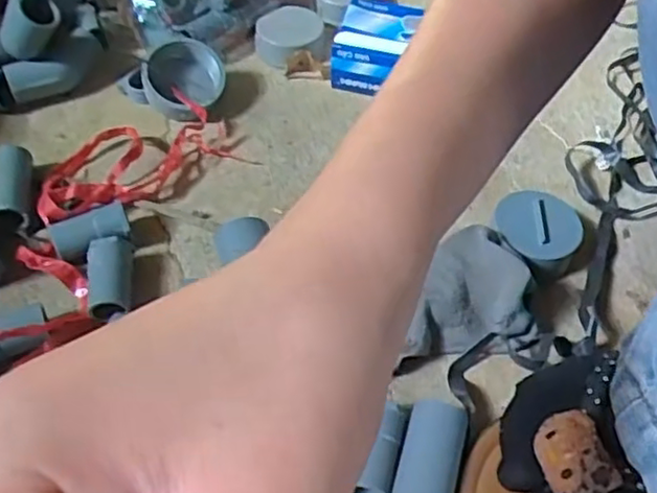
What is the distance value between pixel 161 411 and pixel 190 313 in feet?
0.061

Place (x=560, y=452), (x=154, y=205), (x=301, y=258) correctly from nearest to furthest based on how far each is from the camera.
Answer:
(x=301, y=258) → (x=560, y=452) → (x=154, y=205)

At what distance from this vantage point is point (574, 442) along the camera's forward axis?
348mm

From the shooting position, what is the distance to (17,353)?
1.403ft

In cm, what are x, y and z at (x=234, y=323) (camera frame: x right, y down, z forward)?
(-1.7, 1.4, 12.1)

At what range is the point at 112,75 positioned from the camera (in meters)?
0.613

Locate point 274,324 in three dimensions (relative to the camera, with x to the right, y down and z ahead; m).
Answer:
(-0.010, 0.014, 0.122)

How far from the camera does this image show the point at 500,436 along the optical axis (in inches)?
15.40

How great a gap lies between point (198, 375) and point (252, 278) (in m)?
0.023

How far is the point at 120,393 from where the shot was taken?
4.42 inches

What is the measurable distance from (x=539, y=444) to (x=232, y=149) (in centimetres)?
32.9

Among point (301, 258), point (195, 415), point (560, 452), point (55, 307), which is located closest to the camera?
point (195, 415)

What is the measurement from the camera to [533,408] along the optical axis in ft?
1.276

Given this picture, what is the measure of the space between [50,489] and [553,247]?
41.6cm

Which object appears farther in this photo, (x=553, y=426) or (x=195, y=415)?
(x=553, y=426)

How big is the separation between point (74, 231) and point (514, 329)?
30.6 cm

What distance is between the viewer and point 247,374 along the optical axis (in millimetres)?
116

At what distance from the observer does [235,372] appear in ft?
0.380

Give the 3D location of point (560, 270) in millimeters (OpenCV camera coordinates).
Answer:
(166, 17, 485)

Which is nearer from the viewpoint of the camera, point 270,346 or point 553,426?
point 270,346

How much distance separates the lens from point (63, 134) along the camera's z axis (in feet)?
1.860

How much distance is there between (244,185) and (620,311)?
0.294 meters

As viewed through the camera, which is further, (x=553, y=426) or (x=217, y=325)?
(x=553, y=426)
